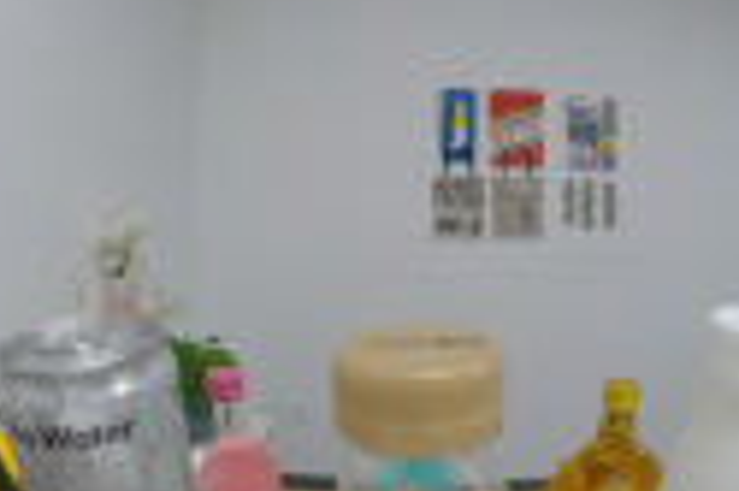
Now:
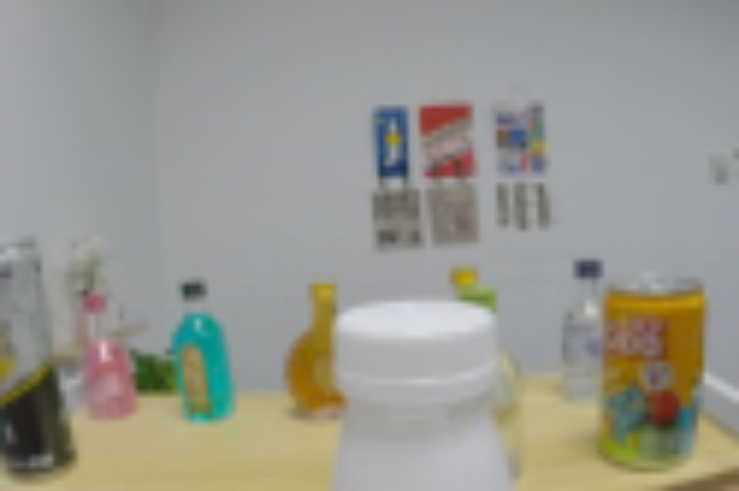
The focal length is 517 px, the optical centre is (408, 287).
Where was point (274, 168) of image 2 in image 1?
[329, 144]
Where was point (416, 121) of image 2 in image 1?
[486, 105]
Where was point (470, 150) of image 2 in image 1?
[539, 140]
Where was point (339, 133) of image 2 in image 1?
[402, 111]
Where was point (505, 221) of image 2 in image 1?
[570, 219]
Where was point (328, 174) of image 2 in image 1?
[387, 154]
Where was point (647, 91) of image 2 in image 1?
[719, 97]
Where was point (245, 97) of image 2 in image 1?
[301, 65]
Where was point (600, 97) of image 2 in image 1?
[673, 99]
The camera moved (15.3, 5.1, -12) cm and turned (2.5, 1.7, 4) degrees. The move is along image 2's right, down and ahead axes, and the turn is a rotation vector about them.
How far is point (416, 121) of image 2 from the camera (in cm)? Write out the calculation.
Match in image 1: (486, 105)
Lens distortion: too large to triangulate
Depth: about 198.6 cm
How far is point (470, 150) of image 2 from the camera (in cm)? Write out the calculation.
Match in image 1: (539, 140)
Lens distortion: too large to triangulate
Depth: about 200.2 cm
